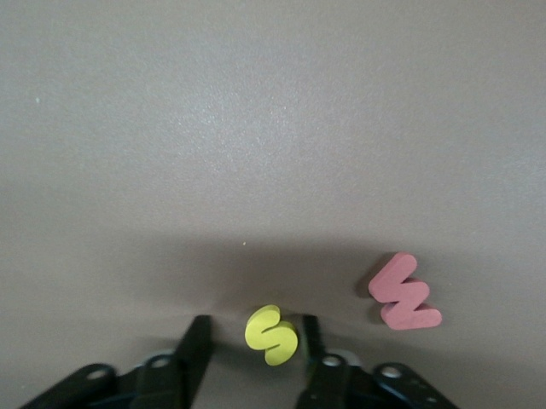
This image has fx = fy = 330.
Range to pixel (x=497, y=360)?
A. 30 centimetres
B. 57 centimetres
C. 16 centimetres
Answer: C. 16 centimetres
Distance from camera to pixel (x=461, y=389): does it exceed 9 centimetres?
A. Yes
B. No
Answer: A. Yes
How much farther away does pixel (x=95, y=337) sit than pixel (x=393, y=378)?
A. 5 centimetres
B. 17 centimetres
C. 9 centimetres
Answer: A. 5 centimetres
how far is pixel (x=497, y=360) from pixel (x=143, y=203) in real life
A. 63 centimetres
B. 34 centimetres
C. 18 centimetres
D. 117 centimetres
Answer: C. 18 centimetres
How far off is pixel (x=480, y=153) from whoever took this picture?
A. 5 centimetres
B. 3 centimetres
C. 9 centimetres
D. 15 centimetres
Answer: D. 15 centimetres
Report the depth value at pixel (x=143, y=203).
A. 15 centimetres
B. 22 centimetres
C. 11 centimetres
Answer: A. 15 centimetres
